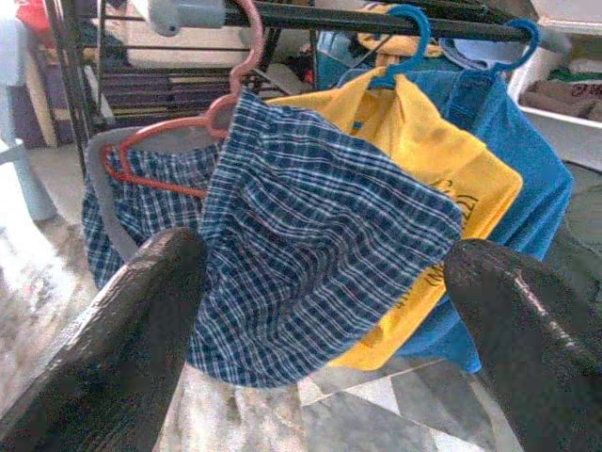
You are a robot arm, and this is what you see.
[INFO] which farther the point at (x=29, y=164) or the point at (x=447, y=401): The point at (x=29, y=164)
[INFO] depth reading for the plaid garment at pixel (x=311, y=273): 0.375 metres
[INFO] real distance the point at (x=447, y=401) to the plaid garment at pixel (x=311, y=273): 0.774 metres
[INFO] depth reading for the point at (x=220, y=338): 0.429 metres
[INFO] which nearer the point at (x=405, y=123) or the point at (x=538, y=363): The point at (x=538, y=363)
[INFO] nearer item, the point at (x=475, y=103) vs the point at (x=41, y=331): The point at (x=475, y=103)
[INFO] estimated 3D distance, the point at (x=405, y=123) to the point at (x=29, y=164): 1.219 metres
